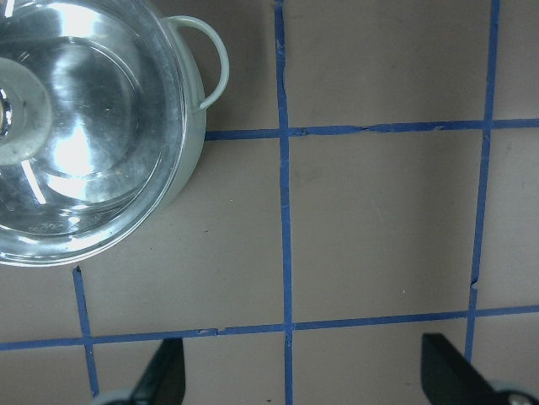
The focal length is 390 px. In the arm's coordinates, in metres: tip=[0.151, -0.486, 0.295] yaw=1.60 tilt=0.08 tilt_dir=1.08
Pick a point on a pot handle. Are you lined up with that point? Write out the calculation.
Pot handle: pixel (180, 21)
Going straight down, the gripper lands at: (265, 214)
Offset right in the image ≈ -0.067 m
Offset up in the image ≈ 0.177 m
Image right, in the arm's axes = (cos(yaw), sin(yaw)) = (cos(1.60), sin(1.60)) = (-0.029, 1.000)
Image up, in the arm's axes = (-sin(yaw), cos(yaw)) = (-1.000, -0.029)
Move = offset right * image right + offset up * image up = -0.067 * (-0.029, 1.000) + 0.177 * (-1.000, -0.029) = (-0.175, -0.072) m
Goal = tip + move = (0.151, -0.486) + (-0.175, -0.072) = (-0.024, -0.558) m
Distance to move = sqrt((-0.175)^2 + (-0.072)^2) = 0.189 m
Lined up (within 0.02 m)? 0.189 >= 0.02, so no
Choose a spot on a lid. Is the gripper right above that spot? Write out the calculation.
Lid: pixel (93, 113)
Going straight down, the gripper lands at: (265, 214)
Offset right in the image ≈ -0.165 m
Offset up in the image ≈ 0.114 m
Image right, in the arm's axes = (cos(yaw), sin(yaw)) = (cos(1.60), sin(1.60)) = (-0.029, 1.000)
Image up, in the arm's axes = (-sin(yaw), cos(yaw)) = (-1.000, -0.029)
Move = offset right * image right + offset up * image up = -0.165 * (-0.029, 1.000) + 0.114 * (-1.000, -0.029) = (-0.109, -0.168) m
Goal = tip + move = (0.151, -0.486) + (-0.109, -0.168) = (0.042, -0.654) m
Distance to move = sqrt((-0.109)^2 + (-0.168)^2) = 0.200 m
Lined up (within 0.02 m)? 0.200 >= 0.02, so no
